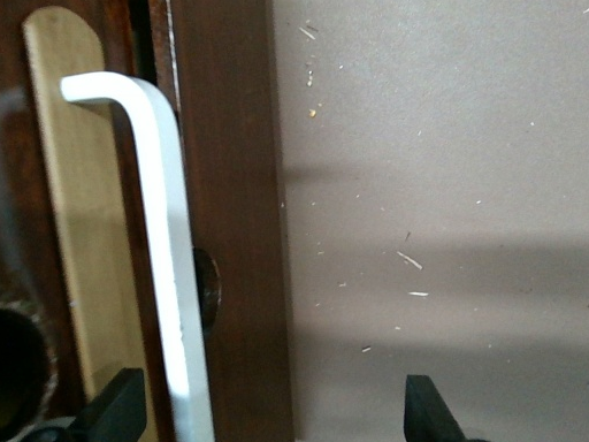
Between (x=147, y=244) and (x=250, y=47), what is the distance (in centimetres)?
12.5

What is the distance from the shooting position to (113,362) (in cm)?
14.3

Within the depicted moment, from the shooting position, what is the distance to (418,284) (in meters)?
0.27

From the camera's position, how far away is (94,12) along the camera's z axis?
0.14 meters

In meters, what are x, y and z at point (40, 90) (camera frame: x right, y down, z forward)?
(-0.071, -0.037, 0.123)

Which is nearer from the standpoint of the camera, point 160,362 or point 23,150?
point 23,150

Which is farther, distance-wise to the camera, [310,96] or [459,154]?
[310,96]

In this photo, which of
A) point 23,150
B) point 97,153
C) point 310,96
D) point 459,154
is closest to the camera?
point 23,150

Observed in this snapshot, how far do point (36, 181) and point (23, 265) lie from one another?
0.02 m

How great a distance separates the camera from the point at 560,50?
0.23m

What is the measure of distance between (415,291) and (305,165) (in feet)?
0.33

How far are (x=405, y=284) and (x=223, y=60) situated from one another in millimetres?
161

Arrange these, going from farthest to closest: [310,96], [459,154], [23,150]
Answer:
1. [310,96]
2. [459,154]
3. [23,150]

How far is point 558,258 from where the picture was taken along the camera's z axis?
24.0 centimetres

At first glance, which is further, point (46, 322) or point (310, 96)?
point (310, 96)

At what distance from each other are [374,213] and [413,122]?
55 millimetres

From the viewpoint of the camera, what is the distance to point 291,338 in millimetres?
297

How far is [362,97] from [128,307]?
0.18 meters

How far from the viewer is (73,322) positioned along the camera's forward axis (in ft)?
0.43

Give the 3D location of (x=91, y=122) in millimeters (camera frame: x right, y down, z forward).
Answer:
(-64, -31, 138)

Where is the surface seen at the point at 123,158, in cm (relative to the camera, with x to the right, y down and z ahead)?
(-5.9, -2.2, 15.2)

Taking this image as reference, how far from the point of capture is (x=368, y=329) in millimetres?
280

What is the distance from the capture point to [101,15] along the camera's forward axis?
0.15 m
